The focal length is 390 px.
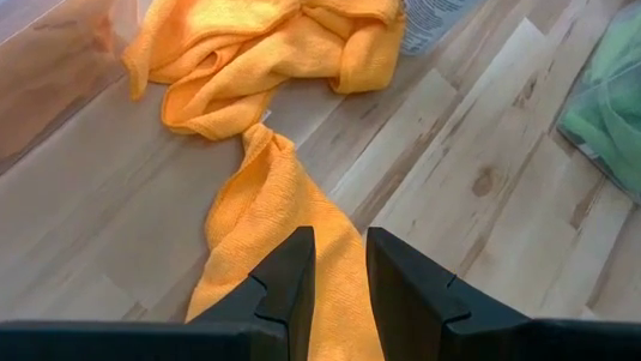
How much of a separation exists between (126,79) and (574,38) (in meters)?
0.48

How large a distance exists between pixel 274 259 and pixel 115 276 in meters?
0.23

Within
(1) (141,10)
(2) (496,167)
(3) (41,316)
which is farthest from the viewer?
(2) (496,167)

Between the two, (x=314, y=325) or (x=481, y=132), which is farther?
(x=481, y=132)

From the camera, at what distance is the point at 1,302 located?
0.800 feet

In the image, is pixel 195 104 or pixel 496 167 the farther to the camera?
pixel 496 167

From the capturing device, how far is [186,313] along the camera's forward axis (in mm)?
276

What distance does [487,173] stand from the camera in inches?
15.00

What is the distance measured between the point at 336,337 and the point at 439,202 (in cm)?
15.4

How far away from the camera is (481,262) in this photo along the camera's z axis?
35.9 centimetres

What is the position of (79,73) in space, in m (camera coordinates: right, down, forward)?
(-0.160, -0.071, 0.251)

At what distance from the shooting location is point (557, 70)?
44.0 centimetres

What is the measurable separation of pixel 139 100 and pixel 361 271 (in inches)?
8.53

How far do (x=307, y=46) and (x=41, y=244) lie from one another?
0.24 meters

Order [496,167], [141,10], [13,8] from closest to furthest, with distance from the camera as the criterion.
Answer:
[13,8]
[141,10]
[496,167]

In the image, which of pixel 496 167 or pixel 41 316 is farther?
pixel 496 167

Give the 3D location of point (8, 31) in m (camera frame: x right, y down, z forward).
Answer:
(-0.121, -0.058, 0.146)

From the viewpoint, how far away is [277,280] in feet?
0.23

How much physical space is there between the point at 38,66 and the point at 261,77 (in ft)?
0.47

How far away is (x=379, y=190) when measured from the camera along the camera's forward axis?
1.122 feet

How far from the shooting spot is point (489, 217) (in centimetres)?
37.2

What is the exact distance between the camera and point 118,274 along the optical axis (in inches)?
10.52

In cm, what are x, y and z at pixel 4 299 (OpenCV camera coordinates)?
(-20.6, 7.7, 24.5)
